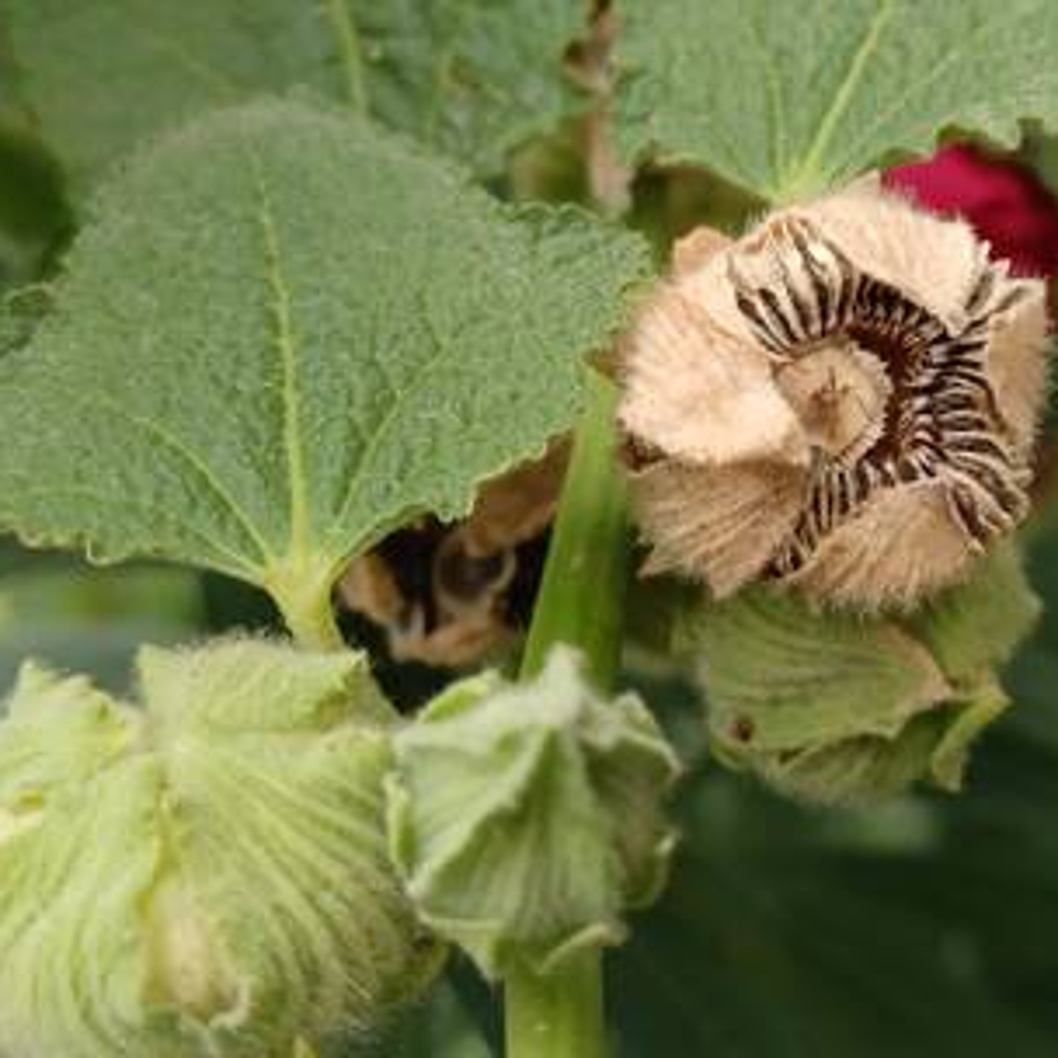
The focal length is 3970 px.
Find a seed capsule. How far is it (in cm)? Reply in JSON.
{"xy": [833, 401], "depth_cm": 23.7}
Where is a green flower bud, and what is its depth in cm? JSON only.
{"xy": [857, 683], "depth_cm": 24.5}
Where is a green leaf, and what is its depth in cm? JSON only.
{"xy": [273, 356], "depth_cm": 24.7}
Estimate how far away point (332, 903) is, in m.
0.224
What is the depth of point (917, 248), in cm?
23.6
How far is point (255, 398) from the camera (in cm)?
24.6
